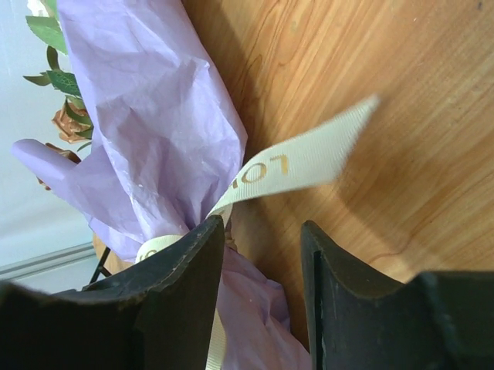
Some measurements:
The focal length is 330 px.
The lateral move that lines the hand up with the flower at column 69, row 126 is 245 mm left.
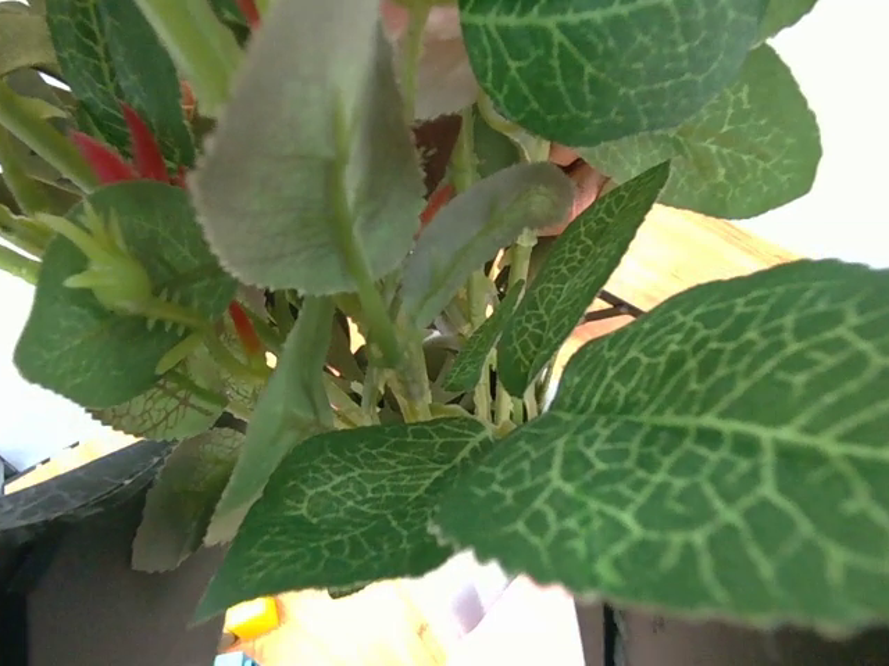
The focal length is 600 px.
The lateral move that lines the hand up with the leaf at column 588, row 250 is 38 mm right.
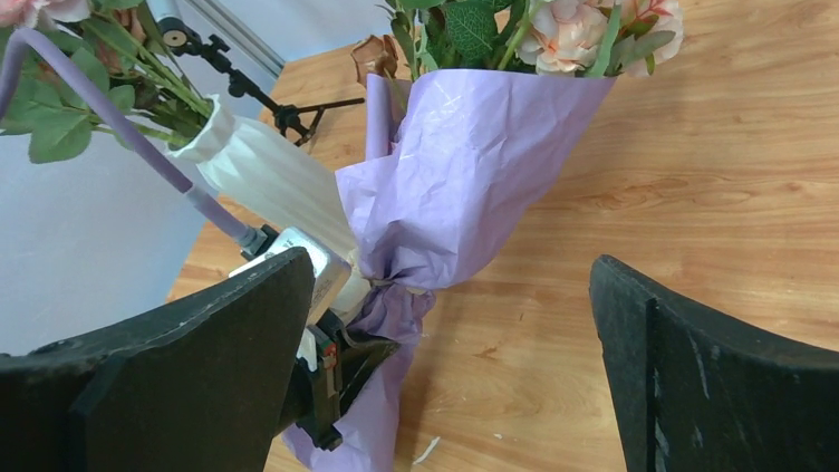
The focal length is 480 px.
The lateral move that lines the hand up with the vase at column 251, row 164 is 195 mm left.
